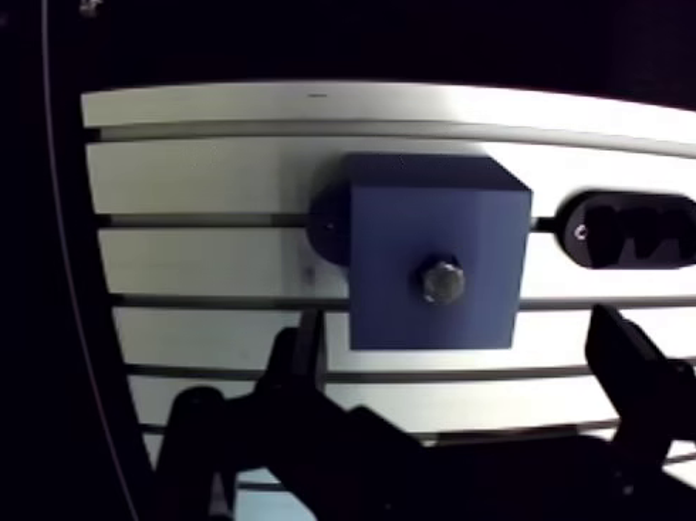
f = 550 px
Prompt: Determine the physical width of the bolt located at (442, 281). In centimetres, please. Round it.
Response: It measures about 2 cm.

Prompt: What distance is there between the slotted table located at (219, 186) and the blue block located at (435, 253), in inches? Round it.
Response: I get 5 in.

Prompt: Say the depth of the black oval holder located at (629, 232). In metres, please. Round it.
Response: That's 0.26 m.

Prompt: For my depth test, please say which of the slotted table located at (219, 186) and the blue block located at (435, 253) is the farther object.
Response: Farther: the slotted table

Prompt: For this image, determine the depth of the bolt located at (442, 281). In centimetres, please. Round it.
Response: The depth is 22 cm.

